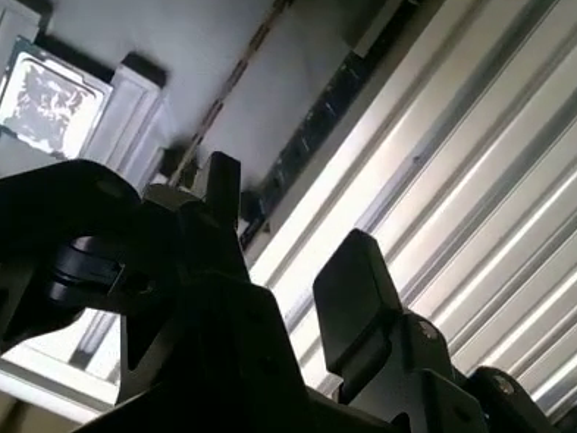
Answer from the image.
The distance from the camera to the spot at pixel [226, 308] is 0.087 m.
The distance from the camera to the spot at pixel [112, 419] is 0.072 m.
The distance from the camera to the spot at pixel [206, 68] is 0.222 m.
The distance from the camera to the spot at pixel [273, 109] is 0.231 m.
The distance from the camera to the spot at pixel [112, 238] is 0.096 m.
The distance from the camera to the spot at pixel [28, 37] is 0.206 m.
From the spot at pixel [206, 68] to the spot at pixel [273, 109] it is 0.030 m.
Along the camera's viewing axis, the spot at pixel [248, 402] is 0.071 m out.
